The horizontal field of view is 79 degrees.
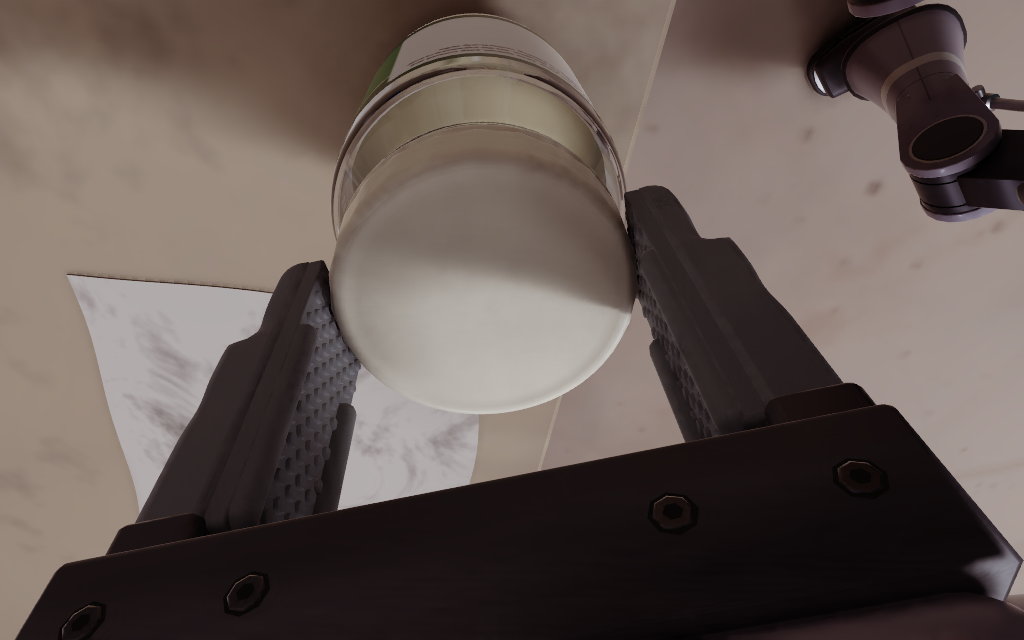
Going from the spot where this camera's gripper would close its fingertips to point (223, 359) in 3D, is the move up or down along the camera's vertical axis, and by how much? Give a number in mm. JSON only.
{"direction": "down", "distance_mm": 18}

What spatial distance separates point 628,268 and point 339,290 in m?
0.06

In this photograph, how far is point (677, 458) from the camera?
0.214 ft

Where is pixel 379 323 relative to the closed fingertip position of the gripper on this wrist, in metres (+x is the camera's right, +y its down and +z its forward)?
(-0.024, 0.012, -0.010)

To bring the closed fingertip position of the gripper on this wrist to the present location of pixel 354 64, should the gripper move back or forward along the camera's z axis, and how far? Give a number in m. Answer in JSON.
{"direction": "forward", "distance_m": 0.098}

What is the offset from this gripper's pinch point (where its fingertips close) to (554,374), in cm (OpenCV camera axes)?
(1.7, 2.4, 0.2)

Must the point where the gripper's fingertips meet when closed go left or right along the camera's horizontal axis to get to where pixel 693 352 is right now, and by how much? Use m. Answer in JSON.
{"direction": "right", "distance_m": 0.034}

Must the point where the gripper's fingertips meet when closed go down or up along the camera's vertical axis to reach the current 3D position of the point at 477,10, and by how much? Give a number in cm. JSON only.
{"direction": "up", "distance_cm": 10.9}

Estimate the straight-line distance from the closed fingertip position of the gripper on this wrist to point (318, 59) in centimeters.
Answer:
15.2

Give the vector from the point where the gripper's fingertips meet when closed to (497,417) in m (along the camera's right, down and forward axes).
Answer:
(-0.002, 0.068, 0.213)

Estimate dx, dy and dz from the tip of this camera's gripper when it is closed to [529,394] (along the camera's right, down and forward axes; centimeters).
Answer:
(1.1, 3.0, 0.5)

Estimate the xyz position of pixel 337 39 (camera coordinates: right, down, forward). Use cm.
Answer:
(-6.9, -11.0, 24.6)

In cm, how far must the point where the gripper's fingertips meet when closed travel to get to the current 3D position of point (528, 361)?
2.4

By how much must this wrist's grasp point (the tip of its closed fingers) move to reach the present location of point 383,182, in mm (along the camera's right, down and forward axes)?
(-19, -17, -26)

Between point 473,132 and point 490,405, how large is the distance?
6.7cm

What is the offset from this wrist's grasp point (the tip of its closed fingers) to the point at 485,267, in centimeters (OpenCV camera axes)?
(0.1, -0.1, -1.6)

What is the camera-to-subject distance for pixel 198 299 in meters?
0.31

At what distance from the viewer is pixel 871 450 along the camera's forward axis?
0.201 ft

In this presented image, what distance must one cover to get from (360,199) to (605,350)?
0.07 meters

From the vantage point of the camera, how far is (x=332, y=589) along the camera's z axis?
6.1 cm
